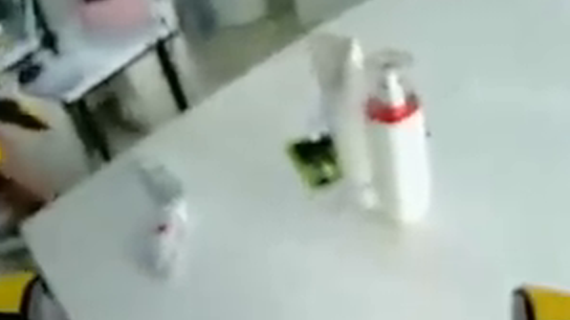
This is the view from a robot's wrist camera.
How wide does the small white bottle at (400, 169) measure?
Around 5.1 centimetres
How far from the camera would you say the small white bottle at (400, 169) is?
Around 33.3 centimetres
